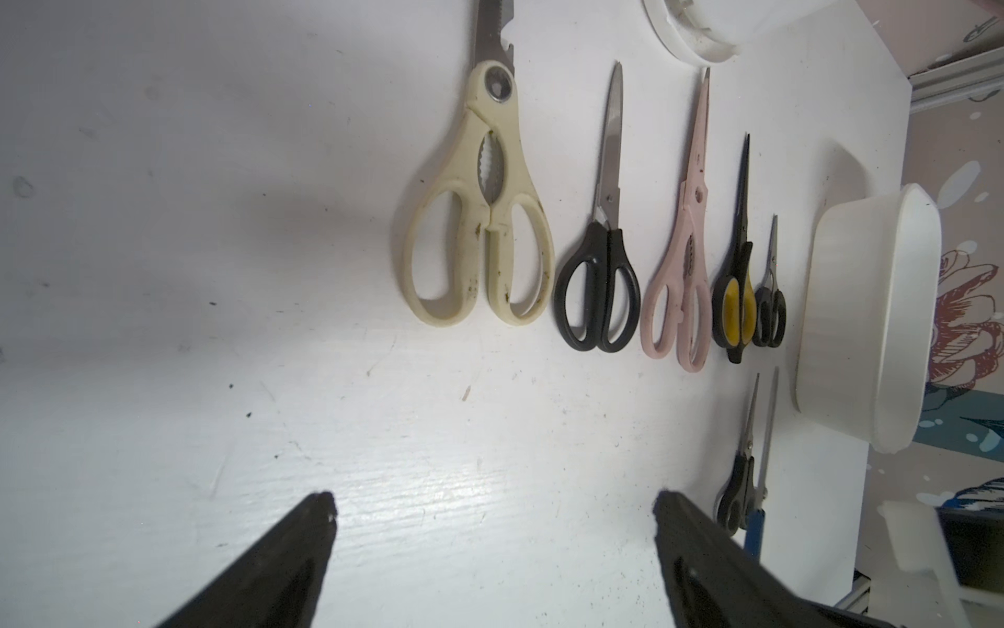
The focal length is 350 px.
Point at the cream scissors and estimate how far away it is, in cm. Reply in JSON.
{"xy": [489, 108], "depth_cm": 16.9}
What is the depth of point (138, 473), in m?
0.123
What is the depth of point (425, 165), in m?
0.167
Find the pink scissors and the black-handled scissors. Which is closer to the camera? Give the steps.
Pink scissors: pixel (681, 276), depth: about 25.8 cm
Black-handled scissors: pixel (772, 308), depth: about 33.5 cm
Compare the depths: 25.8 < 33.5
Answer: pink scissors
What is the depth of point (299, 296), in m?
0.144
